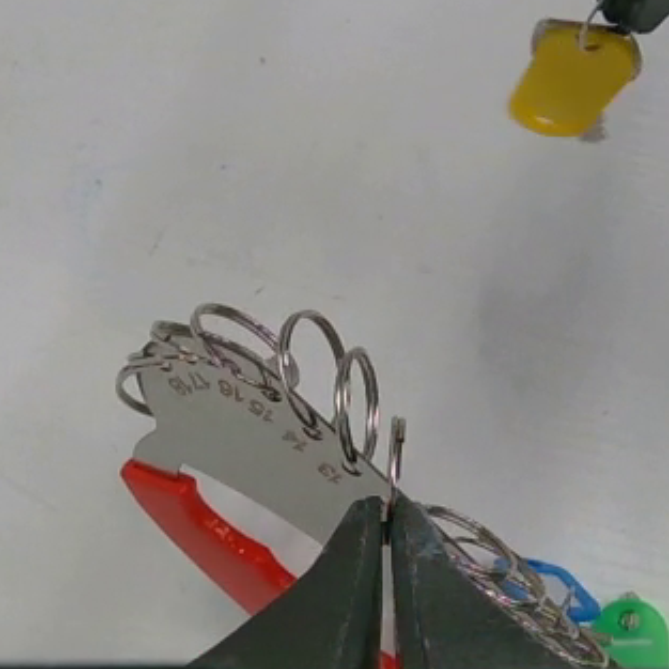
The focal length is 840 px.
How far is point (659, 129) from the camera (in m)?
0.287
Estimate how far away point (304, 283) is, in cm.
28.2
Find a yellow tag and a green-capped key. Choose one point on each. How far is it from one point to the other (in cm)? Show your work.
Yellow tag: pixel (573, 78), depth ~ 19.0 cm
Green-capped key: pixel (631, 623), depth ~ 22.9 cm
Gap in the image plane ~ 13.5 cm
Depth gap = 22.9 - 19.0 = 3.9 cm
Distance = sqrt(gap in the image plane**2 + depth gap**2) = sqrt(13.5**2 + 3.9**2) = 14.1 cm
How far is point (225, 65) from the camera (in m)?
0.316
